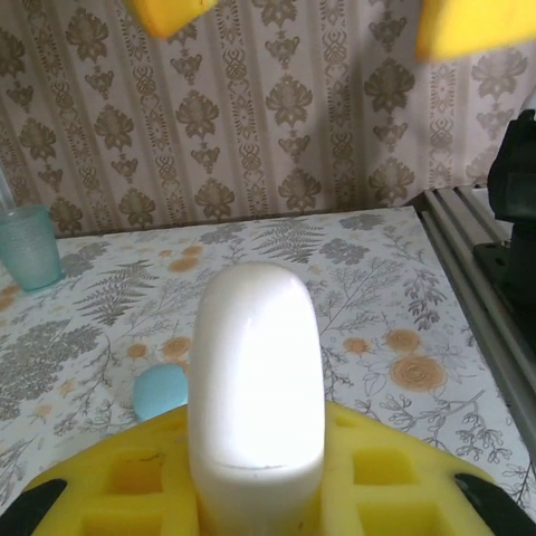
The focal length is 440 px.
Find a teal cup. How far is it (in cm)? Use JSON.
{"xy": [26, 247], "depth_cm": 53.9}
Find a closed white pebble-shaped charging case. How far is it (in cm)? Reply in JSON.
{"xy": [256, 381], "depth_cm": 6.2}
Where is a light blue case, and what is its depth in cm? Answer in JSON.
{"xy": [160, 391], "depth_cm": 31.9}
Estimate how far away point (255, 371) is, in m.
0.063
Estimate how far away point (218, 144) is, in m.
0.677
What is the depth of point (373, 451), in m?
0.068
